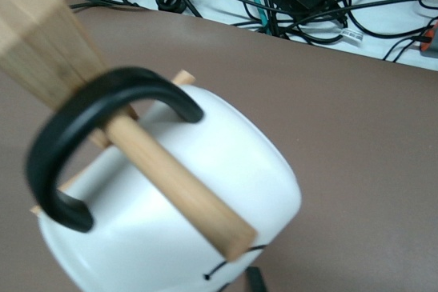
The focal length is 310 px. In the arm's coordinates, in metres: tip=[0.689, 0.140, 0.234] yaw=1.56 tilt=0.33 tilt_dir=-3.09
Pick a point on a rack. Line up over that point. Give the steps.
Rack: pixel (175, 185)
Where the gripper would land: (186, 291)
Offset right in the picture ≈ 0.006 m, after correcting for the viewing angle (in raw pixels, the point is left of the landing spot)
Offset up in the picture ≈ 0.038 m
Picture right, in the arm's axes = (cos(yaw), sin(yaw)) = (cos(1.56), sin(1.56)) = (0.011, 1.000)
Picture up, in the arm's axes = (-sin(yaw), cos(yaw)) = (-1.000, 0.011)
Move = offset right × picture right + offset up × picture up = 0.006 × (0.011, 1.000) + 0.038 × (-1.000, 0.011) = (-0.038, 0.006) m
Goal = tip + move = (0.689, 0.140) + (-0.038, 0.006) = (0.651, 0.146) m
Length of the move = √((-0.038)² + 0.006²) = 0.038 m
Already lined up (within 0.02 m)? 0.038 ≥ 0.02, so no
